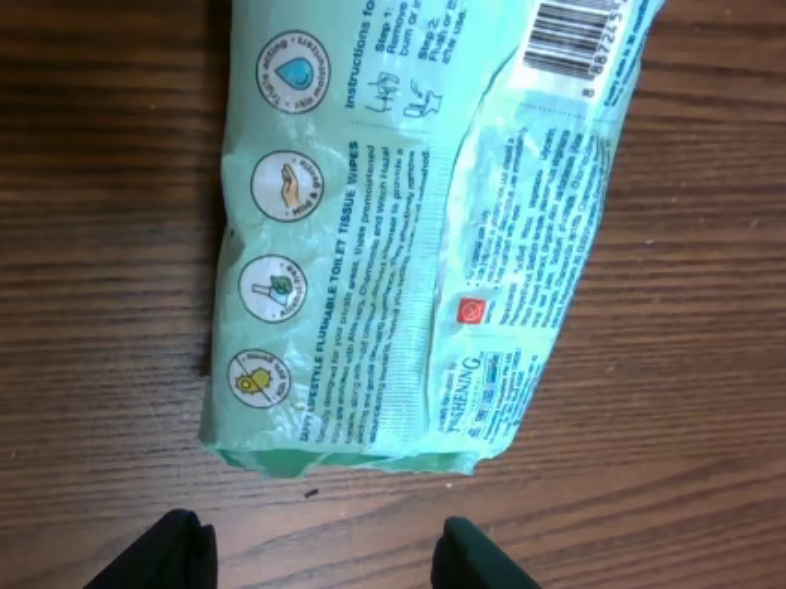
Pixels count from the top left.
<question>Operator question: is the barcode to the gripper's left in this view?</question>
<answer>No.</answer>
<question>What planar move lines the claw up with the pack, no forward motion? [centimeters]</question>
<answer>It needs 1.6 cm to the right and 3.8 cm up.</answer>
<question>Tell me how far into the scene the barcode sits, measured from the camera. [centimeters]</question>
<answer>It's about 10.2 cm away.</answer>
